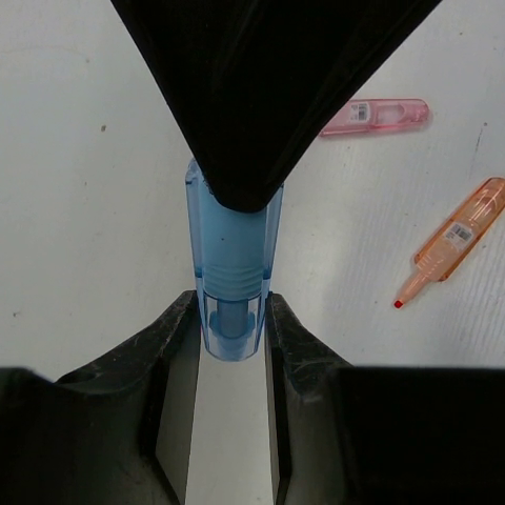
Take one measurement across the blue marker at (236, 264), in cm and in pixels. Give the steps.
Physical span ≈ 2.6 cm
Edges: (193, 258), (271, 269)
Apparent span = √((271 − 193)² + (269 − 258)²) = 79 px
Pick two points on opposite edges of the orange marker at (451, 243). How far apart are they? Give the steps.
Physical span ≈ 2.6 cm
Edges: (437, 230), (465, 256)
Apparent span = √((465 − 437)² + (256 − 230)²) = 38 px
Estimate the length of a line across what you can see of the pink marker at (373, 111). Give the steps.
Physical span ≈ 2.4 cm
Edges: (373, 99), (375, 132)
Apparent span = √((375 − 373)² + (132 − 99)²) = 33 px
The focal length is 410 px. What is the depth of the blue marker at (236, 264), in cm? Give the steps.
Distance from the camera = focal length × physical span / apparent span = 410 × 2.6 / 79 = 13.5 cm
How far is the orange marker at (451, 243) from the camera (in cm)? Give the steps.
Distance from the camera = focal length × physical span / apparent span = 410 × 2.6 / 38 = 28.1 cm
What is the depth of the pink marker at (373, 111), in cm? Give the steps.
Distance from the camera = focal length × physical span / apparent span = 410 × 2.4 / 33 = 29.8 cm
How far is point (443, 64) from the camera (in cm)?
31.2
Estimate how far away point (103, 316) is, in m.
0.386
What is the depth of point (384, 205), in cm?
31.9
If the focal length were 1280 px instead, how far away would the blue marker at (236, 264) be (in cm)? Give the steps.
Distance from the camera = focal length × physical span / apparent span = 1280 × 2.6 / 79 = 42.1 cm
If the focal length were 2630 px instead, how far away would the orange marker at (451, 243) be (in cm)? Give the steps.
Distance from the camera = focal length × physical span / apparent span = 2630 × 2.6 / 38 = 179.9 cm
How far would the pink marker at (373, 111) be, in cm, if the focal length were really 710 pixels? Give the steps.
Distance from the camera = focal length × physical span / apparent span = 710 × 2.4 / 33 = 51.6 cm
